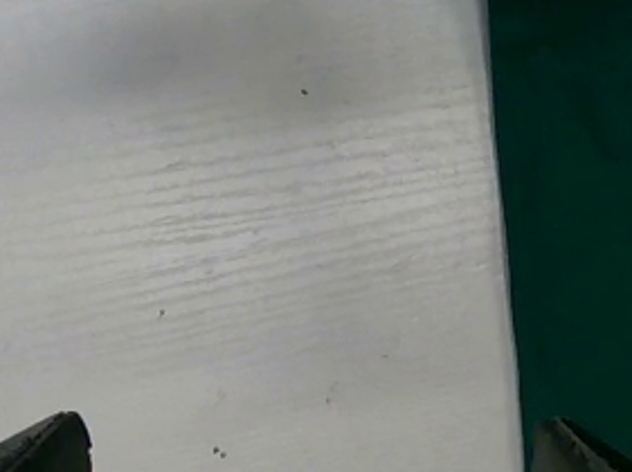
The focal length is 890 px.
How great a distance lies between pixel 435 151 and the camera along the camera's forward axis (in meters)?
0.243

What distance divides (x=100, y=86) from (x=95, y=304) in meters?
0.062

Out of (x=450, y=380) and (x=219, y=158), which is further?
(x=450, y=380)

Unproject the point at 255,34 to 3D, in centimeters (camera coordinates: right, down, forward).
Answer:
(-1.5, -5.0, 22.9)

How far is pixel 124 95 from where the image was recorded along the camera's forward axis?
0.232 metres

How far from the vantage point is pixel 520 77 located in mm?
234

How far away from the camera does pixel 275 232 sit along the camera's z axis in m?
0.249

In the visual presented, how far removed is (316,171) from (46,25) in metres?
0.077

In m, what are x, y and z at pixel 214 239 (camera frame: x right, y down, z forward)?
(-0.028, 0.001, 0.248)

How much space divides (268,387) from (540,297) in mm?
86

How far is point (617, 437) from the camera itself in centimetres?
27.9

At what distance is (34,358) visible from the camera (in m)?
0.258

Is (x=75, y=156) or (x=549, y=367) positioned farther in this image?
(x=549, y=367)

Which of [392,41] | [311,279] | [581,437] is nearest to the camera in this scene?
[581,437]

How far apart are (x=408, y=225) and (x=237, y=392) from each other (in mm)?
73

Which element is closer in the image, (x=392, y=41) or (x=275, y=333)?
(x=392, y=41)

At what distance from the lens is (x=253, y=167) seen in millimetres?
242

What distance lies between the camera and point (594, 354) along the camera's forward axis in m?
0.267

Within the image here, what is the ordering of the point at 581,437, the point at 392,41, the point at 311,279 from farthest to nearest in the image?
the point at 311,279 → the point at 392,41 → the point at 581,437

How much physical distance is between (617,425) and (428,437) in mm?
61

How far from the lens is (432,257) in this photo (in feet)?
0.834

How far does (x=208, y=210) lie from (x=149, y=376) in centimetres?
5.6

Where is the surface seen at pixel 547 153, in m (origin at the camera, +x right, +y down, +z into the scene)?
(0.063, -0.022, 0.243)
